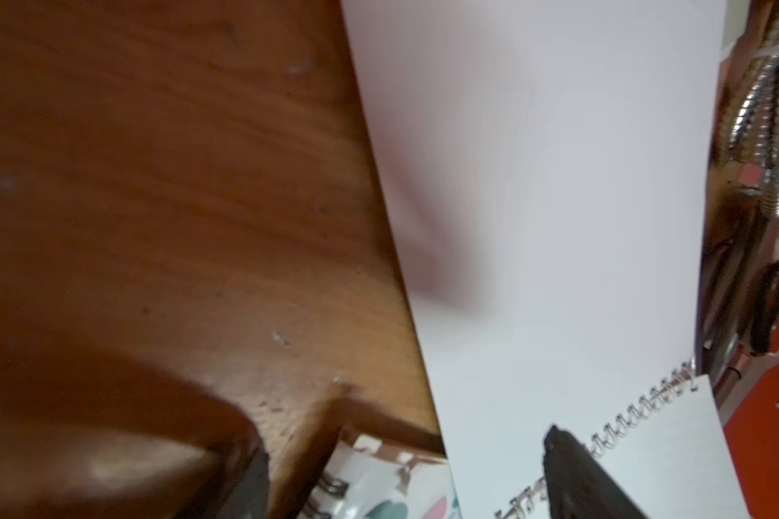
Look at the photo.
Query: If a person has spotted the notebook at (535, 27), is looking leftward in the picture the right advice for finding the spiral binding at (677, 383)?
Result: no
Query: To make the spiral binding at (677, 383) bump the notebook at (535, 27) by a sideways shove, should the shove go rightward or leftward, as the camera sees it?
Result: leftward
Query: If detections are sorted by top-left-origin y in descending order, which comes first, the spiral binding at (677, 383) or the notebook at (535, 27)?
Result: the spiral binding
